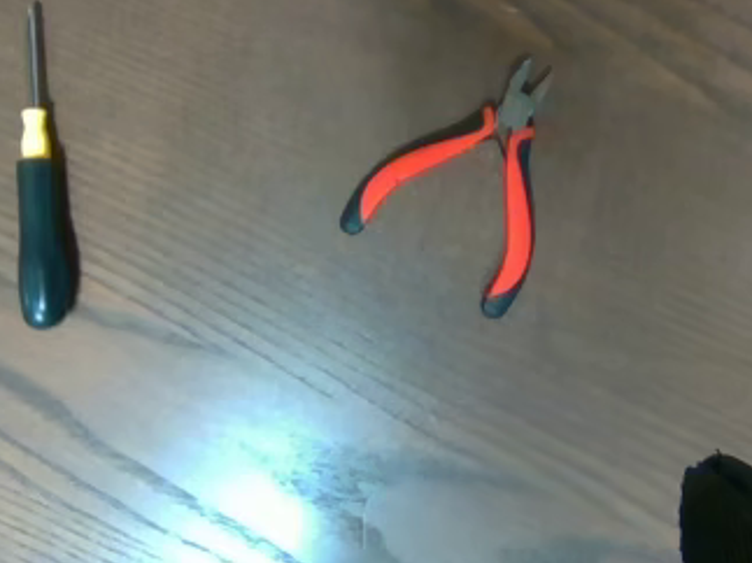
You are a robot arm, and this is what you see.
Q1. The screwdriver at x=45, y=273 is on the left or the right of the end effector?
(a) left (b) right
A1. (a)

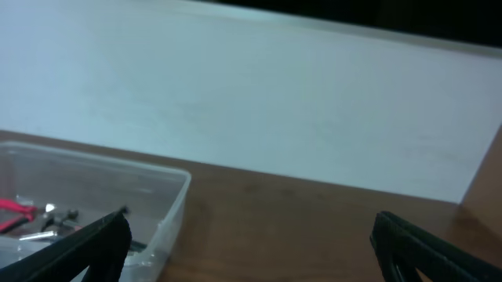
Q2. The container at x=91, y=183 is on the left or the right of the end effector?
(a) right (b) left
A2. (b)

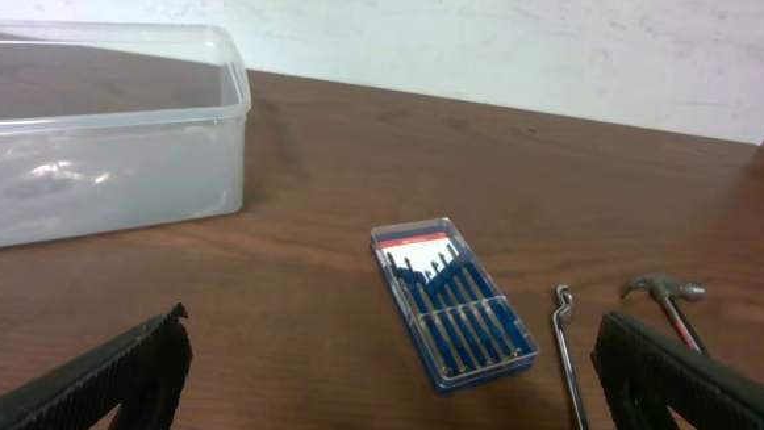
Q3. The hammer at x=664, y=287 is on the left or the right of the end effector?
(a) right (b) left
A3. (a)

